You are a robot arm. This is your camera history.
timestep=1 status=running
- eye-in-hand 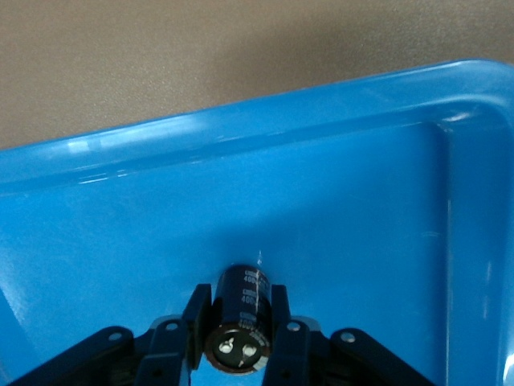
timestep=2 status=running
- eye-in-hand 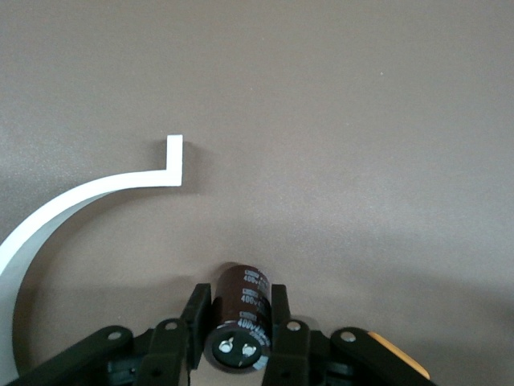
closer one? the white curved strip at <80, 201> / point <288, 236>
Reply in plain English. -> The white curved strip at <80, 201> sits closer.
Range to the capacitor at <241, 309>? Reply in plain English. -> Around 13.1 cm.
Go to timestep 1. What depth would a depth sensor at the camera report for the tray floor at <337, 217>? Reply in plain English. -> Approximately 16.3 cm.
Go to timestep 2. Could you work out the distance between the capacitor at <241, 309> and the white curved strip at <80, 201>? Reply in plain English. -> About 8.6 cm apart.
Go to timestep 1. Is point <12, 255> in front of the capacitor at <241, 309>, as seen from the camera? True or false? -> false
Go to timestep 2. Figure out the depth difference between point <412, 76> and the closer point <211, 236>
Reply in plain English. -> 3.1 cm behind.
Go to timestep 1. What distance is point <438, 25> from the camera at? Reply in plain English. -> The camera is 13.5 cm from point <438, 25>.
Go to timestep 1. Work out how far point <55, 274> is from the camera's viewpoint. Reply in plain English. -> 18.0 cm.
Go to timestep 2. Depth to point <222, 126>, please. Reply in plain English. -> Close to 17.8 cm.
